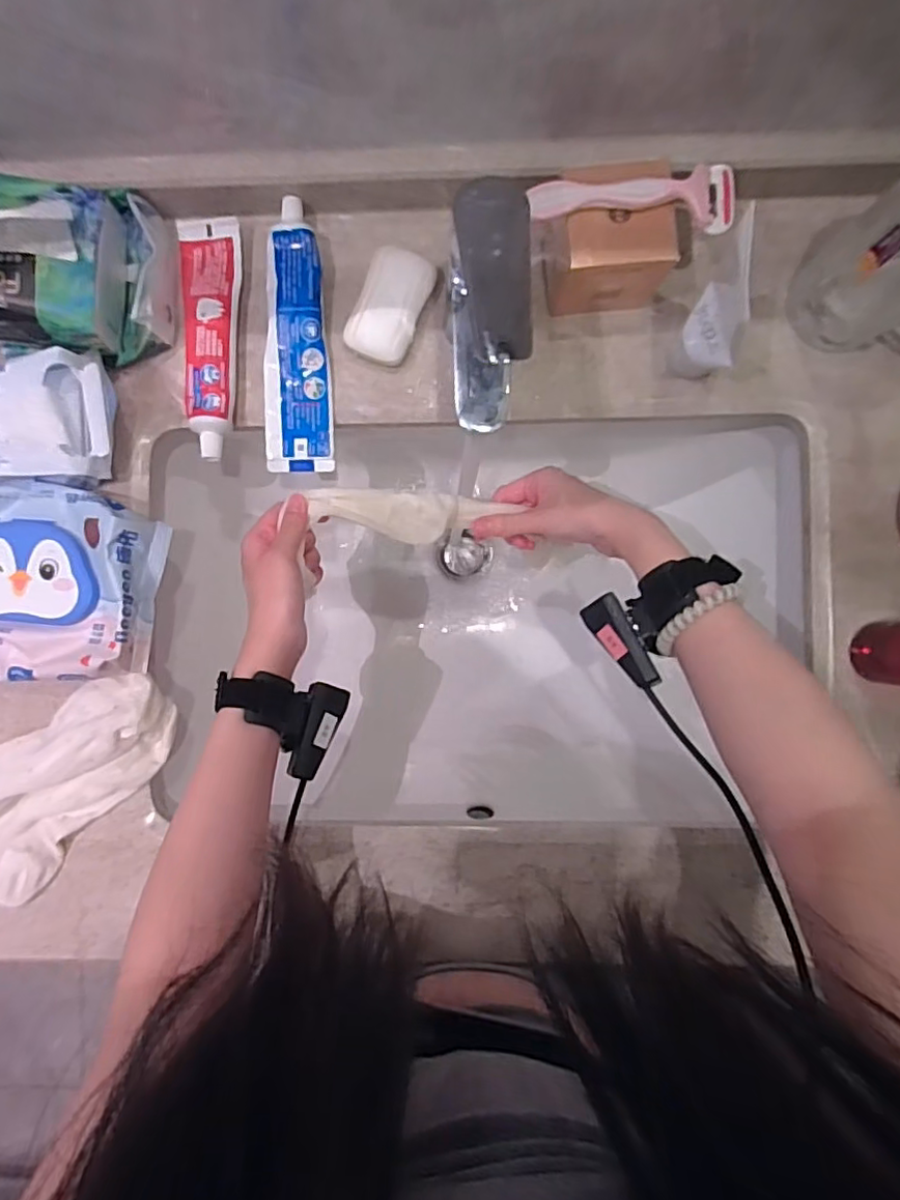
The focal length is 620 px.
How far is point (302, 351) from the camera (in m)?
0.455
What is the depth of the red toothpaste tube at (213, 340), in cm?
47.2
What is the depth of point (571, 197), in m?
0.394
